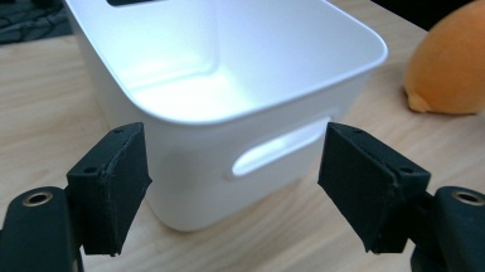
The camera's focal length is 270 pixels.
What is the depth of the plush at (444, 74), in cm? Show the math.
Physical size ≈ 12.1 cm
Edge pixels: (444, 18), (444, 112)
Apparent size = 112 - 18 = 94 px
Distance from the camera = focal length × physical size / apparent size = 270 × 12.1 / 94 = 34.8 cm
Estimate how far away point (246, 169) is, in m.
0.199
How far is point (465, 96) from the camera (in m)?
0.345
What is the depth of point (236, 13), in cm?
32.0
